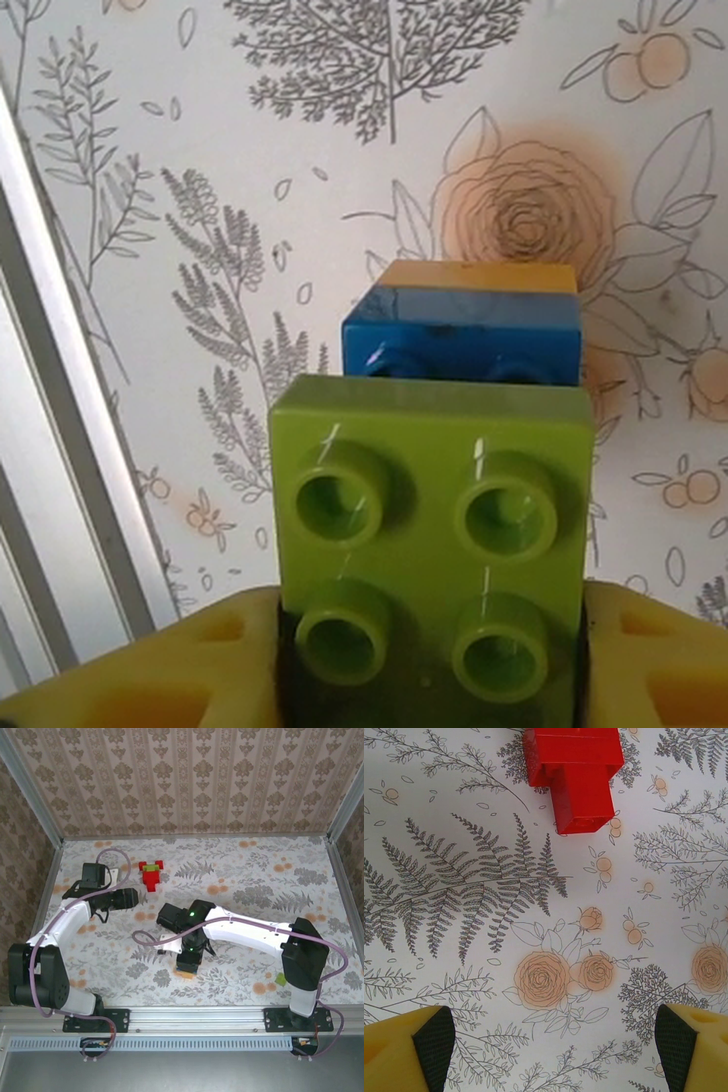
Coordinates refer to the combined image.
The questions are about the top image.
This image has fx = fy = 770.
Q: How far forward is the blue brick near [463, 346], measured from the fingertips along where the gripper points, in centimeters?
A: The forward offset of the blue brick near [463, 346] from the gripper's fingertips along the approach axis is 2.0 centimeters.
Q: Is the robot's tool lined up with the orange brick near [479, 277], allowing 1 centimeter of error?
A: no
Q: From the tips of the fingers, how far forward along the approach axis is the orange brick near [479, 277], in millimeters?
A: Along where the gripper points, the separation between its tips and the orange brick near [479, 277] is 47 millimeters.
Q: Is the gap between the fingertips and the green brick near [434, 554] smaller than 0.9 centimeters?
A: no
